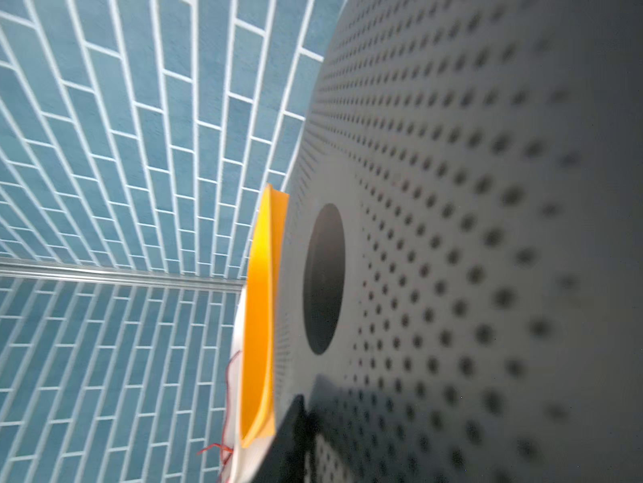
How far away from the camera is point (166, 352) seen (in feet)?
2.59

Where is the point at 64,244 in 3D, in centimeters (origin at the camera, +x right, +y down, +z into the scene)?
(-62.6, 1.0, 72.1)

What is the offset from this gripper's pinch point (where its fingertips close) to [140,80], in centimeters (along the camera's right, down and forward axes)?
(-25.4, -26.2, 31.6)

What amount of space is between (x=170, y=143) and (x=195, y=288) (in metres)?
0.52

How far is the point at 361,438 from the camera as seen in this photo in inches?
2.51

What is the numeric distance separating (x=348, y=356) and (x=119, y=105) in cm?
51.9

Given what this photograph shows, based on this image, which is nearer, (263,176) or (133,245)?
(263,176)

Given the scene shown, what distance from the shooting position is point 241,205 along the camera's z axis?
0.63m

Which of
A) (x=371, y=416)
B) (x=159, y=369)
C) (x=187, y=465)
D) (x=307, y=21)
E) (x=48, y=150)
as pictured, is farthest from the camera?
(x=159, y=369)

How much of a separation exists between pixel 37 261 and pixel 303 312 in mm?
978

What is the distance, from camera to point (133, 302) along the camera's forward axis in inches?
32.46

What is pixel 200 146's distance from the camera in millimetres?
499

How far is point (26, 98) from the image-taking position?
0.43m

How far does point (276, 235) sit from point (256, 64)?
26.3 centimetres

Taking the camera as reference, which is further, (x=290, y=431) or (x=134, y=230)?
(x=134, y=230)

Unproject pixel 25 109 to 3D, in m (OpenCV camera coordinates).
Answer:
(-0.423, -0.177, 0.439)

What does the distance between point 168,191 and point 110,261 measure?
36.8cm

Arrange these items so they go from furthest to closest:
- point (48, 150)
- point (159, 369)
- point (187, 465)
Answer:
point (159, 369) → point (187, 465) → point (48, 150)

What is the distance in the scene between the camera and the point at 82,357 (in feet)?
2.38

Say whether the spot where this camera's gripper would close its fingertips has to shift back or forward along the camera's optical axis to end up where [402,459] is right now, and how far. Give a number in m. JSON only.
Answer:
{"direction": "back", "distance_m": 0.042}

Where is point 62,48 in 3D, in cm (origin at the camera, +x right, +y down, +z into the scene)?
(-31.8, -22.3, 37.7)

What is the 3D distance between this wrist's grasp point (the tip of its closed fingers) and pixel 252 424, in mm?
231

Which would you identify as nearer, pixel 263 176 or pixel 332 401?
pixel 332 401

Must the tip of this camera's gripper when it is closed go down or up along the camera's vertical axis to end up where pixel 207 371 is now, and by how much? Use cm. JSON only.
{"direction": "down", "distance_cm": 29.7}

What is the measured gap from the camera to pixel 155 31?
1.188ft

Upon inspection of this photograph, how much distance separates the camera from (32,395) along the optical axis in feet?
2.17

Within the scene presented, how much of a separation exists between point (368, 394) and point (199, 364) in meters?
0.87
